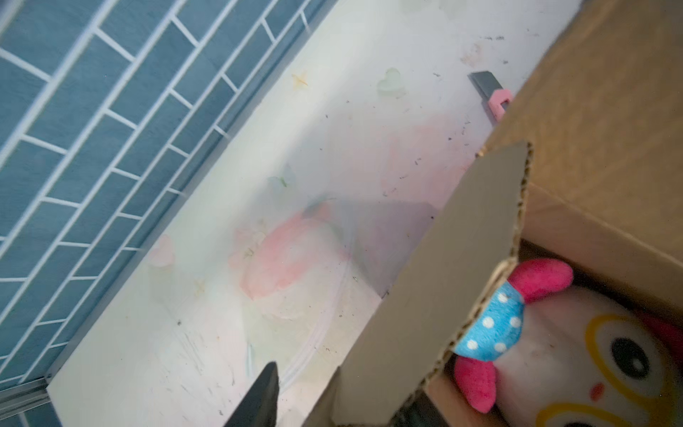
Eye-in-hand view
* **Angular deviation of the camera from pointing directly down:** 18°
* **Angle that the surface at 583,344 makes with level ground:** 28°
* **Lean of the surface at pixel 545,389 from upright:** 68°
